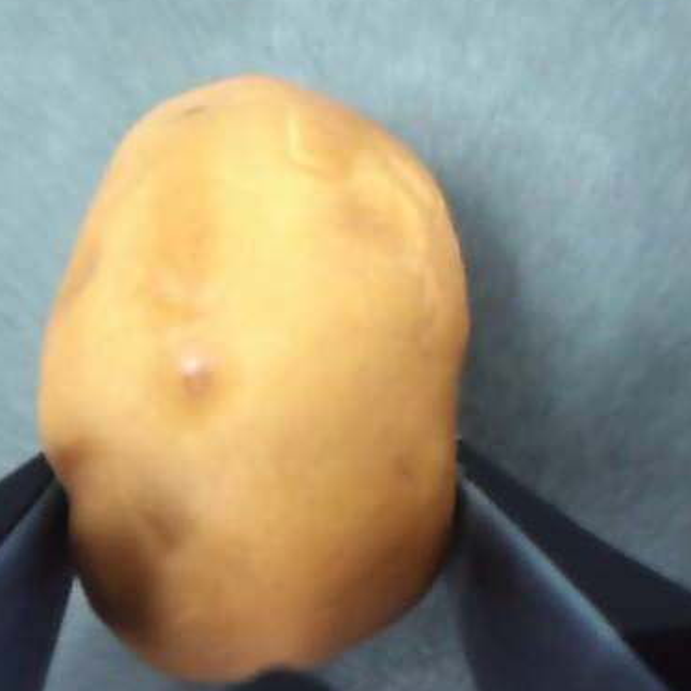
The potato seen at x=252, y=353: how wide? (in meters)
A grasp on the potato seen at x=252, y=353 requires a jaw opening of about 0.053 m.
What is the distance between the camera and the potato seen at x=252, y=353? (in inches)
The range from the camera to the potato seen at x=252, y=353 is 3.6 in.
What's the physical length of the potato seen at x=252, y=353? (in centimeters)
The object referred to as the potato seen at x=252, y=353 is roughly 7.7 cm long.
